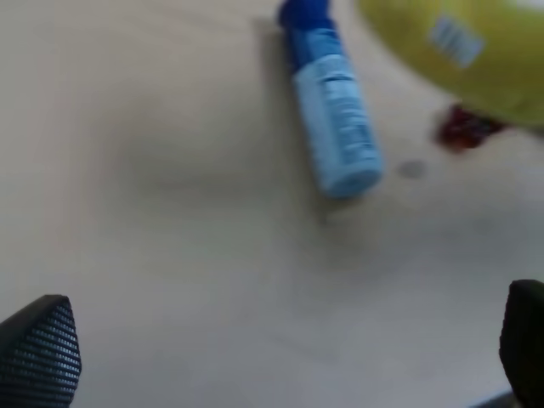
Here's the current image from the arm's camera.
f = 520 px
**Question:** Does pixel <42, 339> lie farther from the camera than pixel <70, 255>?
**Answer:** No.

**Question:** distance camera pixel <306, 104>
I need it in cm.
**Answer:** 40.5 centimeters.

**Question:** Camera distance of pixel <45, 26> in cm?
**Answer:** 43.7 centimeters.

